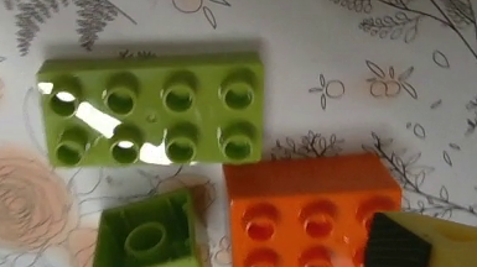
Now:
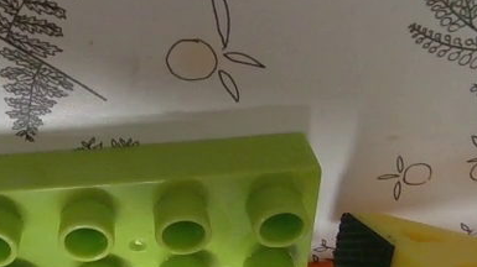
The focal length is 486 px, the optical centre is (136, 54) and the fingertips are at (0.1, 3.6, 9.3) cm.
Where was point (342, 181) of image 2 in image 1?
[285, 91]
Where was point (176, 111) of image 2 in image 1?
[178, 33]
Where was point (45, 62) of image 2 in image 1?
out of view
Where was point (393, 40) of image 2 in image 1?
out of view
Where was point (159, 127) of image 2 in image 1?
[167, 45]
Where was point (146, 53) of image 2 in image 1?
out of view
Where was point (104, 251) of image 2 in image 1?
[131, 111]
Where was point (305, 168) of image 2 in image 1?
[257, 66]
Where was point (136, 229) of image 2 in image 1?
[150, 105]
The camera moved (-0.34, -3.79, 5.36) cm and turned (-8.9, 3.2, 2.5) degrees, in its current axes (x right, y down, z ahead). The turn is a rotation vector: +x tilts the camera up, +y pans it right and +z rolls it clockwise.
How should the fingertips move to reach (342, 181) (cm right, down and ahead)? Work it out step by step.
Match in image 1: (285, 91)
Lens distortion: small
Corrected for the turn = (285, 91) rotated by (8.9, -3.2, -2.5) degrees = (256, 10)
Disparity in y = 10 - 181 = -171 px
Pixels from centre = 10 - 54 = -44 px
Depth = (focal length * move down - pixels from centre * move ahead) / disparity = (486 * (-3.79) - (-44) * 5.36) / (-171) = (-1841.94 - (-235.84)) / (-171) = -1606.1 / (-171) = 9.4 cm
Right of the camera = (x - centre x) * depth / focal length = (342 - 136) * 9.4 / 486 = 4.0 cm
Down from the camera = (y - centre y) * depth / focal length = (181 - 54) * 9.4 / 486 = 2.5 cm
From the fingertips = (right, down, depth) - fingertips = (4.0, 2.5, 9.4) - (0.1, 3.6, 9.3) = (3.9, -1.1, 0.1) cm
Is that point where the fingertips would close? maybe
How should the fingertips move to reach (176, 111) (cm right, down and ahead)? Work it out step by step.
Match in image 1: (178, 33)
Lens distortion: small
Corrected for the turn = (178, 33) rotated by (8.9, -3.2, -2.5) degrees = (149, -45)
Disparity in y = -45 - 111 = -156 px
Pixels from centre = -45 - 54 = -99 px
Depth = (focal length * move down - pixels from centre * move ahead) / disparity = (486 * (-3.79) - (-99) * 5.36) / (-156) = (-1841.94 - (-530.64)) / (-156) = -1311.3 / (-156) = 8.4 cm
Right of the camera = (x - centre x) * depth / focal length = (176 - 136) * 8.4 / 486 = 0.7 cm
Down from the camera = (y - centre y) * depth / focal length = (111 - 54) * 8.4 / 486 = 1.0 cm
From the fingertips = (right, down, depth) - fingertips = (0.7, 1.0, 8.4) - (0.1, 3.6, 9.3) = (0.6, -2.6, -0.9) cm
Is that point where the fingertips would close? no
